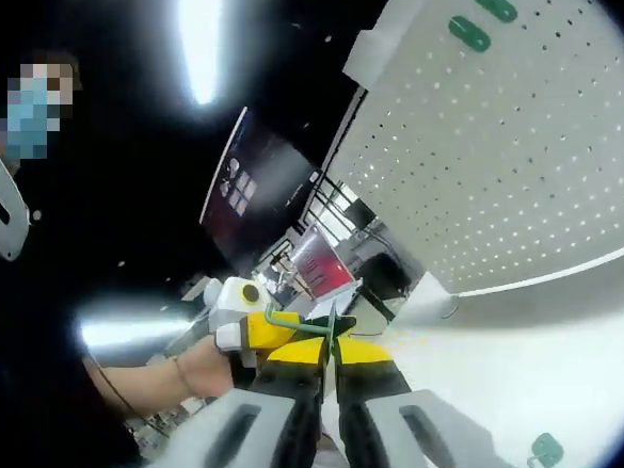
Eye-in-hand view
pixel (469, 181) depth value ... 228 millimeters
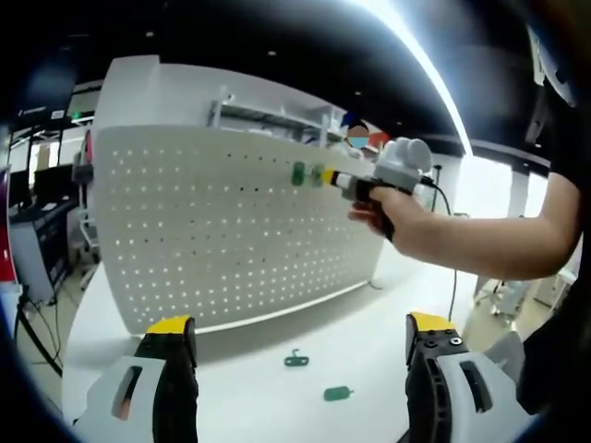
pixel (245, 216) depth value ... 315 millimeters
